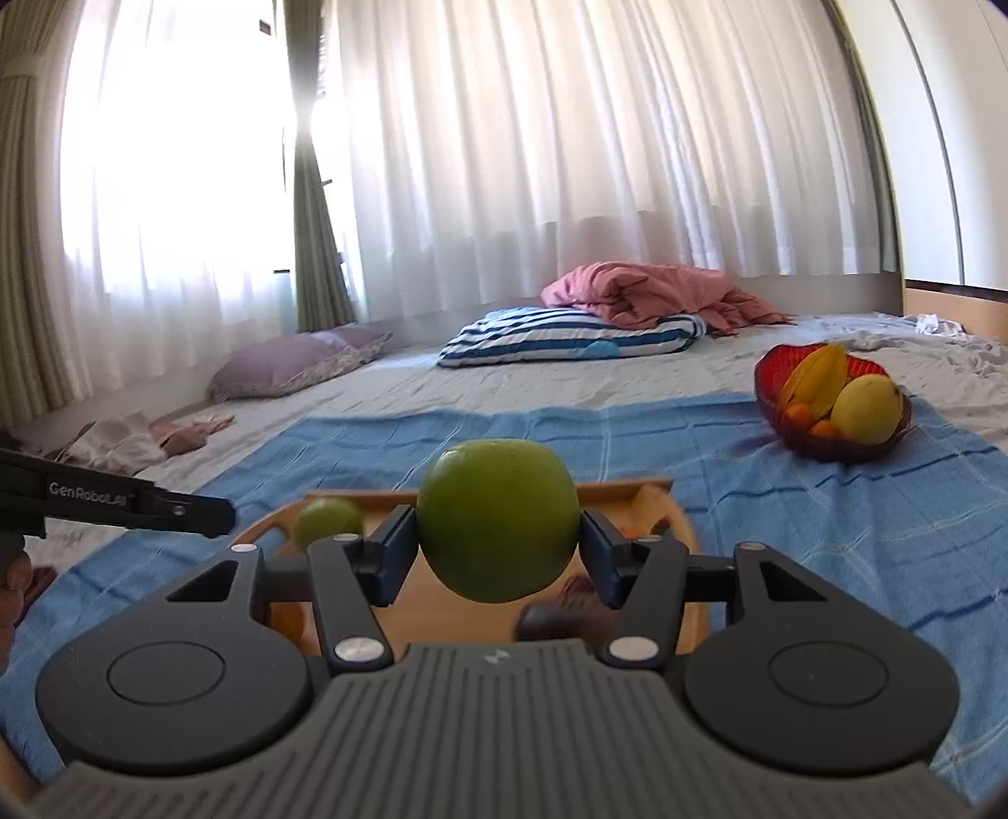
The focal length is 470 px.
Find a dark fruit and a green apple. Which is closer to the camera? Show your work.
Dark fruit: at (549, 621), depth ≈ 20.9 cm
Green apple: at (498, 520), depth ≈ 12.2 cm
Comparison: 12.2 < 20.9
Closer: green apple
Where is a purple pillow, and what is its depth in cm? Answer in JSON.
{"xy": [297, 366], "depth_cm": 136.1}
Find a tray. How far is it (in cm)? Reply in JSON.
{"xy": [656, 492], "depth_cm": 37.2}
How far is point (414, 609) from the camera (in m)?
0.30
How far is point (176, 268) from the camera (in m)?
1.15
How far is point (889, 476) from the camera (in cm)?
34.8
